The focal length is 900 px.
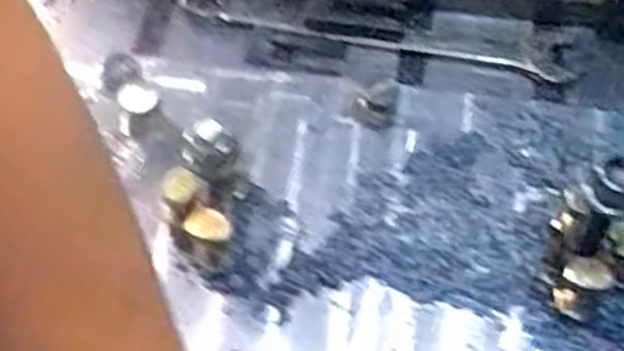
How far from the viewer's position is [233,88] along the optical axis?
0.63 metres

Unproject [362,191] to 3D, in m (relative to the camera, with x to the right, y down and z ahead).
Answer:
(0.032, 0.010, 0.577)

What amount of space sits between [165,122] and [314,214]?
12.3 cm

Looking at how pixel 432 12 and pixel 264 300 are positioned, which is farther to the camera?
pixel 432 12

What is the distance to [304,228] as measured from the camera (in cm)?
56.5

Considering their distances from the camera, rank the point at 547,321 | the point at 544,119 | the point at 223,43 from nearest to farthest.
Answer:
1. the point at 547,321
2. the point at 544,119
3. the point at 223,43

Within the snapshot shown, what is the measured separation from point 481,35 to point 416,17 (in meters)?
0.05

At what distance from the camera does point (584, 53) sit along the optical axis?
65.4cm

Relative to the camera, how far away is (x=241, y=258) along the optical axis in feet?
1.81

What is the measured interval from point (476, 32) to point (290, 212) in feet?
0.72

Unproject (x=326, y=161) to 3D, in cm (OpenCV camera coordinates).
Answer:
(1.0, -1.0, 59.2)

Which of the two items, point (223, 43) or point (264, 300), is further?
point (223, 43)

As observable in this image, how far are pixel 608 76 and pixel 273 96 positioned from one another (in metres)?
0.24

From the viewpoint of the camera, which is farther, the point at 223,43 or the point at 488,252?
the point at 223,43

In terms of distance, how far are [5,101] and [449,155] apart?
1.145 feet

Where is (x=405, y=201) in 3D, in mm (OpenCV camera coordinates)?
(59, 16, 572)

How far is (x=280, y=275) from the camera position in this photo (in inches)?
21.44

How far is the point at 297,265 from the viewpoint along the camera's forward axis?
54.8 centimetres

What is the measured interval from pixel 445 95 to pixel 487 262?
12.9 cm

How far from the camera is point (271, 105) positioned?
621 mm

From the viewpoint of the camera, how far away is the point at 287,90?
62.4 cm

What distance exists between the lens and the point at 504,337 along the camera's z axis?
1.715 feet

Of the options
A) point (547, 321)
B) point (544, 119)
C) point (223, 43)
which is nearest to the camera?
point (547, 321)
